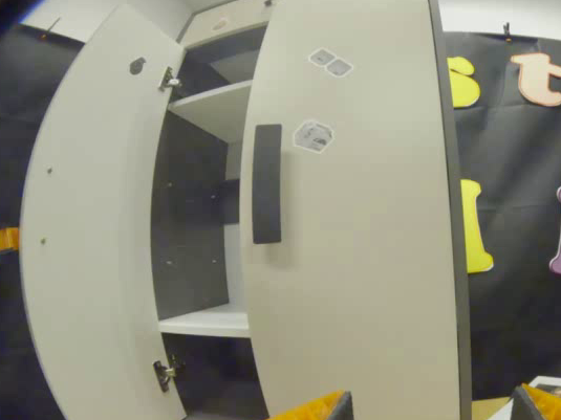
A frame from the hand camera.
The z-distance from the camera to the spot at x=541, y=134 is 29 inches.
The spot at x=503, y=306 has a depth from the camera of 28 inches.
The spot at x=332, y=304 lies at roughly 14 inches from the camera.
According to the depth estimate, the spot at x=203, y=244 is 29 inches from the camera.
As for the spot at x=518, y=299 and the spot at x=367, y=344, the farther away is the spot at x=518, y=299.
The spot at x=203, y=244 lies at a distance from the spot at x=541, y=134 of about 38 inches.
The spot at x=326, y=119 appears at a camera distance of 16 inches.
